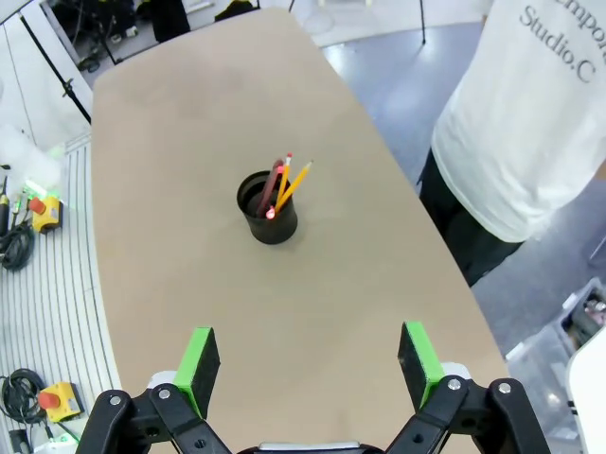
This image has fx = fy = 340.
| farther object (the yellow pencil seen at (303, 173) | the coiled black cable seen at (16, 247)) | The coiled black cable. |
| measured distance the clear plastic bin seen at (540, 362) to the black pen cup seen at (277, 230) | 141.6cm. |
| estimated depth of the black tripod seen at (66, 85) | 96.3cm. |
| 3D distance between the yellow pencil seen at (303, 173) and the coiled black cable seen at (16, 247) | 88.8cm. |
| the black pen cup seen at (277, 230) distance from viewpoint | 52.9cm. |
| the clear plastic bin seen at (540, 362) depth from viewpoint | 120.6cm. |
